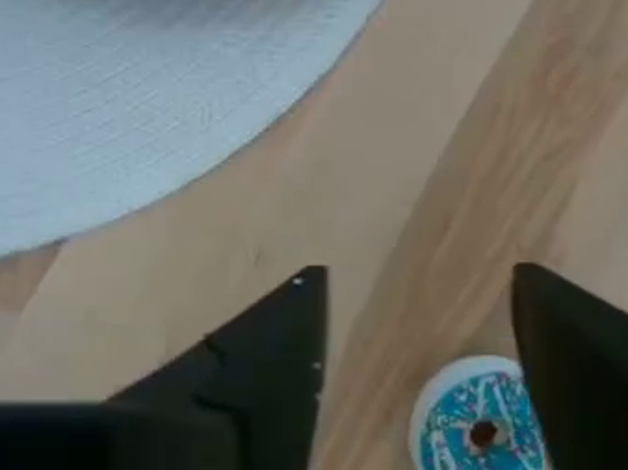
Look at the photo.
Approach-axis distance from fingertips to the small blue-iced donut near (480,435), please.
5.5 cm
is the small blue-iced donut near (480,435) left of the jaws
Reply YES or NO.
NO
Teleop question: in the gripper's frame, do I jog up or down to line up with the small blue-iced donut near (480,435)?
down
